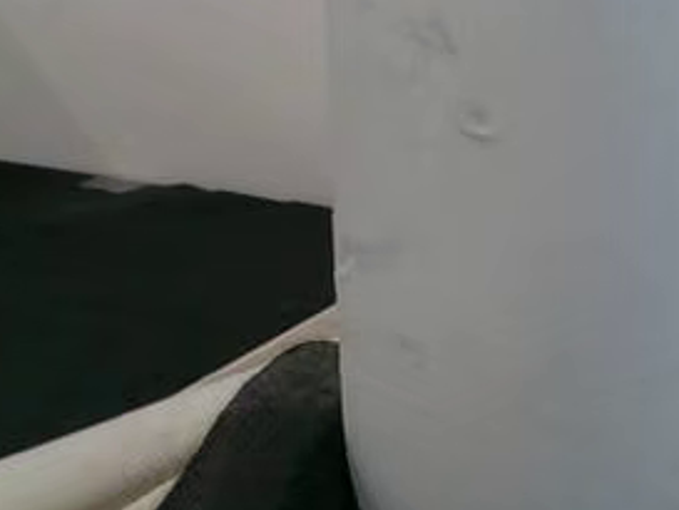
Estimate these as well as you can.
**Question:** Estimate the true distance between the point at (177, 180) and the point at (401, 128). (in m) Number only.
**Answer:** 0.833

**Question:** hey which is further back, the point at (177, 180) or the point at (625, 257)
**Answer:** point at (177, 180)

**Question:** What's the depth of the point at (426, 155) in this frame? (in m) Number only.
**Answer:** 0.062

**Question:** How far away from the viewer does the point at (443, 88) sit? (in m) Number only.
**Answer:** 0.060

